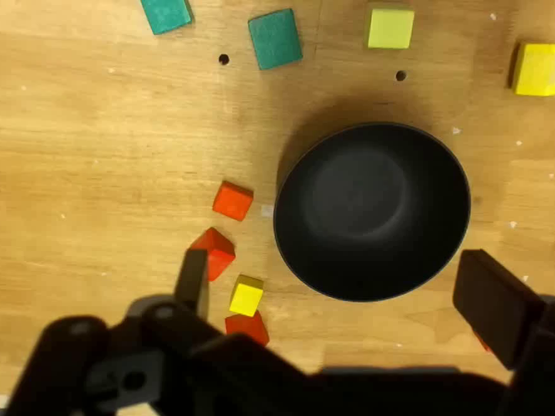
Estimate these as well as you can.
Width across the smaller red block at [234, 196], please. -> 0.033 m
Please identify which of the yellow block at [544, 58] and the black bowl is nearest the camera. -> I'd say the yellow block.
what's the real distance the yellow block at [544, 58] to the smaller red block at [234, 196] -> 0.287 m or so.
